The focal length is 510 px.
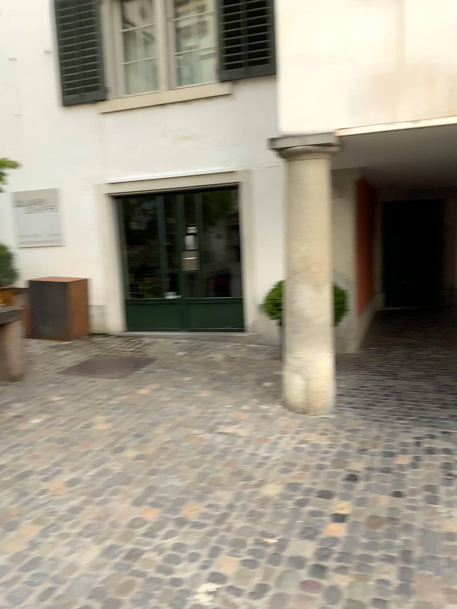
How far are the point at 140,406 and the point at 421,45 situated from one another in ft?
11.5

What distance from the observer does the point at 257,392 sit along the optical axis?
4.68m

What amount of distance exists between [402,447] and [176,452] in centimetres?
155

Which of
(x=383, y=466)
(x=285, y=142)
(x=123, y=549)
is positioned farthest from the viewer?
(x=285, y=142)

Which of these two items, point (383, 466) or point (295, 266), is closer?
point (383, 466)

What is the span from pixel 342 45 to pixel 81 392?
364 centimetres

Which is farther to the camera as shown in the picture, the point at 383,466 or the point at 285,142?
the point at 285,142

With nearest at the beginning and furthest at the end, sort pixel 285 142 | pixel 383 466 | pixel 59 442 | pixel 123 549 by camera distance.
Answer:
pixel 123 549, pixel 383 466, pixel 59 442, pixel 285 142

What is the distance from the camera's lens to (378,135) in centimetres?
378

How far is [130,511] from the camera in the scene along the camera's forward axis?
2.74m

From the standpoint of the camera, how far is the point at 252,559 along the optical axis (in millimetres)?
2344

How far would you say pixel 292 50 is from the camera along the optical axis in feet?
12.8

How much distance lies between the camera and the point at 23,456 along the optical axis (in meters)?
3.42

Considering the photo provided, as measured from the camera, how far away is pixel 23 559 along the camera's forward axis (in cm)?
237

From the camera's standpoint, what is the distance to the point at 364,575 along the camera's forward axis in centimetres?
222

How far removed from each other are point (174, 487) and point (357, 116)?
2.90m

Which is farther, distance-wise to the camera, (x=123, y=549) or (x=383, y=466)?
(x=383, y=466)

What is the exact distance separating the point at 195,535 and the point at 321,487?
84 cm

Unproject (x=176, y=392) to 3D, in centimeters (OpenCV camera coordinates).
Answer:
(-49, 83, 468)

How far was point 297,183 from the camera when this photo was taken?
3.98 metres

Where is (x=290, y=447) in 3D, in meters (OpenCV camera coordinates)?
(0.42, 1.01, 3.54)

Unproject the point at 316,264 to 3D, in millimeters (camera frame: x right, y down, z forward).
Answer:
(700, -311, 4082)

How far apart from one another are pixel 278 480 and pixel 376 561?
2.80 ft
